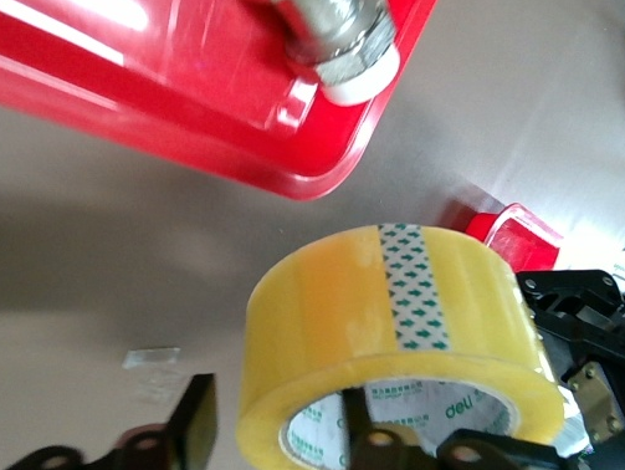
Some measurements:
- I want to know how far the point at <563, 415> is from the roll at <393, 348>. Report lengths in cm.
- 7 cm
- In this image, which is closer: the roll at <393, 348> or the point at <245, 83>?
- The roll at <393, 348>
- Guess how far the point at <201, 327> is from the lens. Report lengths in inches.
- 11 in
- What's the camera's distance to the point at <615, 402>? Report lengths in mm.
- 194 mm
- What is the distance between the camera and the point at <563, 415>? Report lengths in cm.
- 16 cm
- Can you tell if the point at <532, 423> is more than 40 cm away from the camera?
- No
